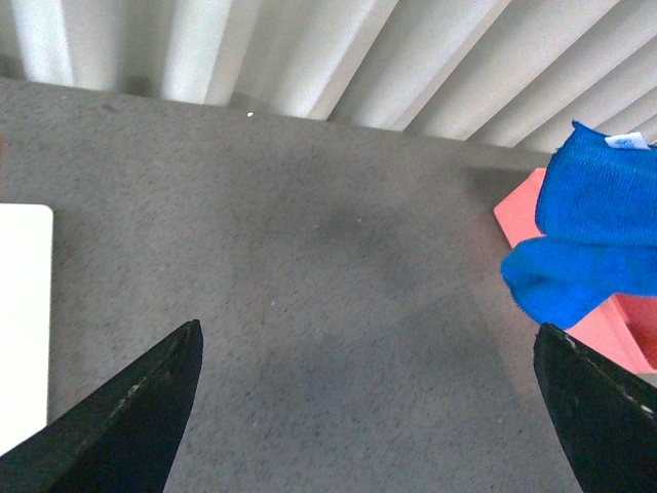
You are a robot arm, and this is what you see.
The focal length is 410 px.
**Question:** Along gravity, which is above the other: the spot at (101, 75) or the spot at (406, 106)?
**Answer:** spot at (406, 106)

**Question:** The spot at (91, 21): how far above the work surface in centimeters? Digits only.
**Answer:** 9.2

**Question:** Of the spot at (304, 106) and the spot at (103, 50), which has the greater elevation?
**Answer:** spot at (103, 50)

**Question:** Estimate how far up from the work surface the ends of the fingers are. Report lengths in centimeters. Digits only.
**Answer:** 30.1

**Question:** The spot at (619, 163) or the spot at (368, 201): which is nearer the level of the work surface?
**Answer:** spot at (368, 201)

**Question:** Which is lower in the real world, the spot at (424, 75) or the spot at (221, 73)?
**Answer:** spot at (221, 73)

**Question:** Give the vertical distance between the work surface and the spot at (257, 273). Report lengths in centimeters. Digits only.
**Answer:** 0.0

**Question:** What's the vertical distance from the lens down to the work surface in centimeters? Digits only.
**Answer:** 38.5

